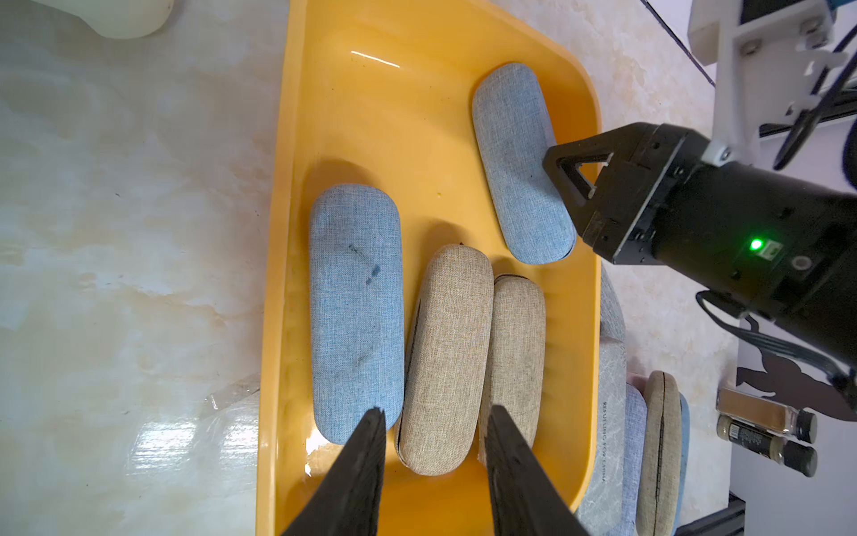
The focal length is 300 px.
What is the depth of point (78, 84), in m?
0.156
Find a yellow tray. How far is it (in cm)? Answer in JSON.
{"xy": [388, 64], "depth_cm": 23.4}
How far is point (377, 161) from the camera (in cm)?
23.0
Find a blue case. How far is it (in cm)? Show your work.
Pixel: (355, 229)
Endpoints: (310, 314), (403, 313)
Span in pixels = √((403 − 310)² + (314 − 313)²) = 93 px
Real span ≈ 5.7 cm
Distance from the camera = focal length × real span / span in pixels = 300 × 5.7 / 93 = 18.4 cm
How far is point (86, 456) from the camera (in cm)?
15.6
